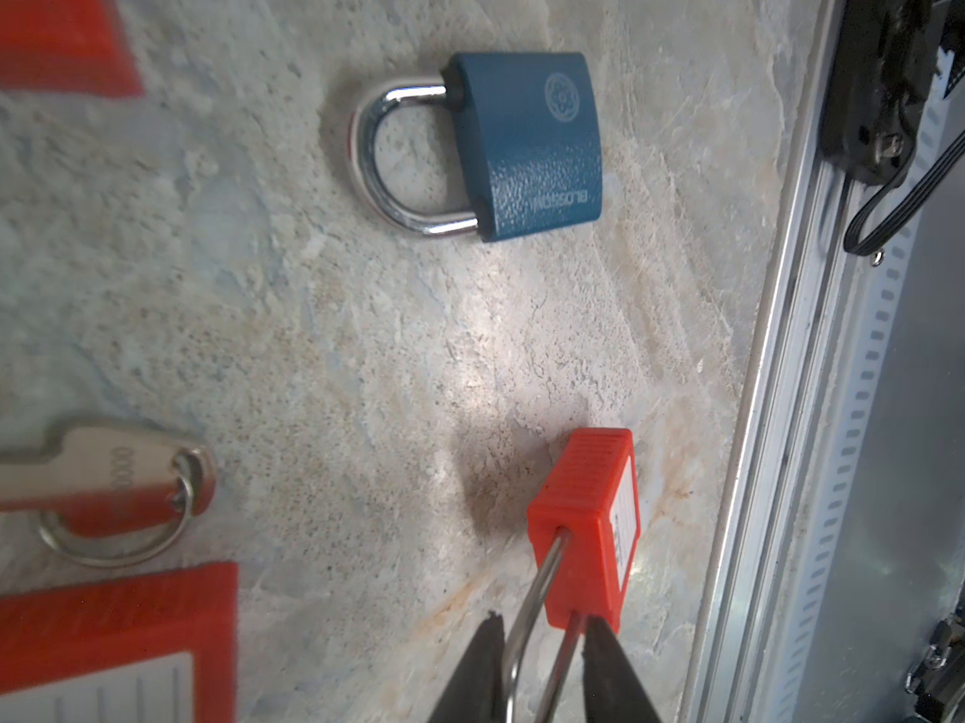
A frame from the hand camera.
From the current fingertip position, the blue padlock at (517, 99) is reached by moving 5 millimetres to the left, 101 millimetres up and 55 millimetres forward.
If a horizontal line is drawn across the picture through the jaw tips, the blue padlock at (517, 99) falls above it.
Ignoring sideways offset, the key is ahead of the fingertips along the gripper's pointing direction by 6 millimetres.
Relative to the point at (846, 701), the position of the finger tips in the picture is higher.
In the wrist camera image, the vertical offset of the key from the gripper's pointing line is 38 millimetres up.
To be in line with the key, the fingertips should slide 83 millimetres to the left.
